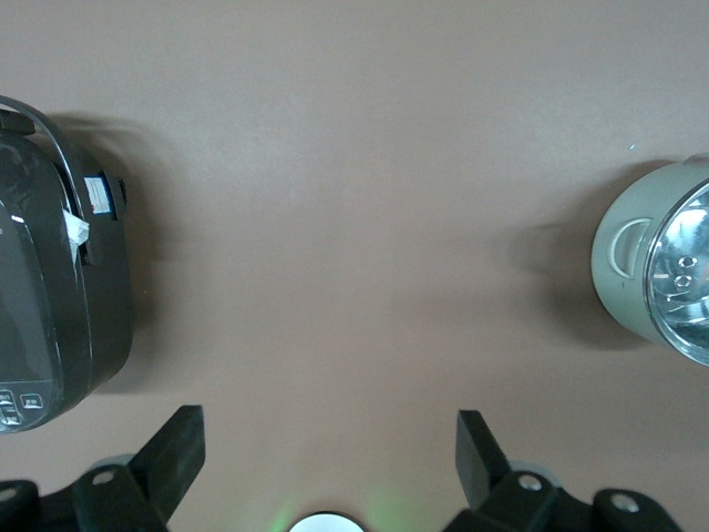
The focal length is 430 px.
Operator: Compute the depth of the big black rice cooker at pixel 50,299 in camera coordinates. Use cm.
Robot: 47.0
Operator: Which sits in front relative to the camera, the point at 657,274 or the point at 41,105?
Robot: point at 657,274
Operator: I need the actual distance from the point at 657,274 to the big black rice cooker at pixel 50,299, not the on-screen one. Use cm.
Robot: 70.2
